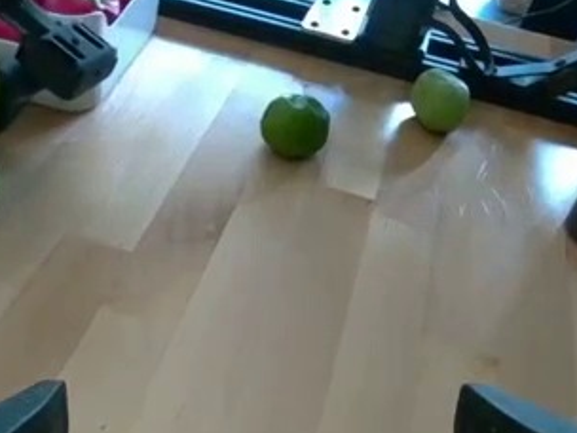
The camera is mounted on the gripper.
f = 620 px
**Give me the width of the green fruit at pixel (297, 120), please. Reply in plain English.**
Close to 5.1 cm.

